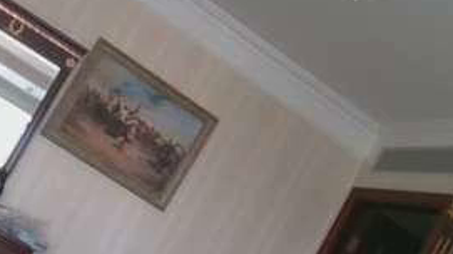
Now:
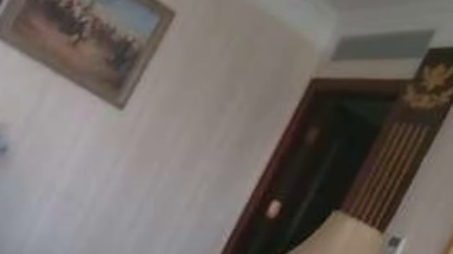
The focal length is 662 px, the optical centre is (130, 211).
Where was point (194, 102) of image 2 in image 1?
[235, 207]
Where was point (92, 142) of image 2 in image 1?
[132, 242]
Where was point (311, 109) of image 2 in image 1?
[352, 218]
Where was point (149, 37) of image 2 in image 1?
[192, 142]
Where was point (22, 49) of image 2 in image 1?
[68, 149]
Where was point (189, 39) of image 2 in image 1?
[232, 145]
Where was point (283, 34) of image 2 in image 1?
[324, 143]
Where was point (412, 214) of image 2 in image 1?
out of view
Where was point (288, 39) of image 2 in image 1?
[329, 148]
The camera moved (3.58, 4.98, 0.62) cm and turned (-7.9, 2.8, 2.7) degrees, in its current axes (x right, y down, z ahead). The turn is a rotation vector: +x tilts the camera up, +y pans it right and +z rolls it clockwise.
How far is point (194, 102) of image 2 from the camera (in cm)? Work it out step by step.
Same point in image 1: (235, 207)
Lens distortion: small
Corrected for the turn = (235, 207) rotated by (7.9, -2.8, -2.7) degrees = (201, 111)
Disparity in y = 111 - 102 = 9 px, too small to triangulate
Depth by eye ~ 382.6 cm
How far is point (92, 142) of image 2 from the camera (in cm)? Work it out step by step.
Same point in image 1: (132, 242)
Lens distortion: small
Corrected for the turn = (132, 242) rotated by (7.9, -2.8, -2.7) degrees = (99, 151)
Disparity in y = 151 - 142 = 9 px, too small to triangulate
Depth by eye ~ 367.4 cm
